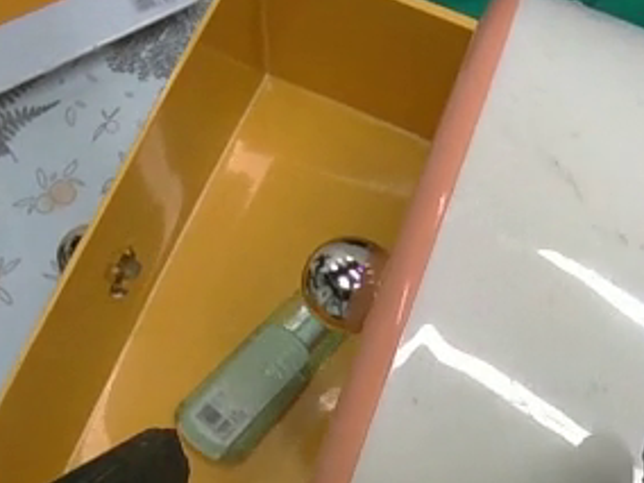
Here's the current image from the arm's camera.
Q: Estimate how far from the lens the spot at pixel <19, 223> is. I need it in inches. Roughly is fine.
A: Maybe 17 in.
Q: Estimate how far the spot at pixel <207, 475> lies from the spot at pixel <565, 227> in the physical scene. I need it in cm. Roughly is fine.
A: approx 18 cm
